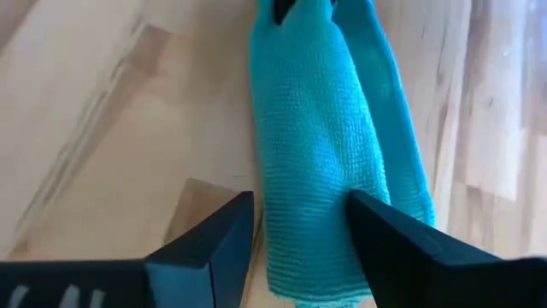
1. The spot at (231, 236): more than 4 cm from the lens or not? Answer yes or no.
Yes.
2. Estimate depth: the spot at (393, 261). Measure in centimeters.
7.3 cm.
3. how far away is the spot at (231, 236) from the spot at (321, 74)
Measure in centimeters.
7.9 cm.
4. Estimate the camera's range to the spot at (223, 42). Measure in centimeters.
13.7 cm.
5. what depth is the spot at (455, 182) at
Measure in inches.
5.9 in.
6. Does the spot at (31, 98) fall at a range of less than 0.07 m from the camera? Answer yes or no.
No.
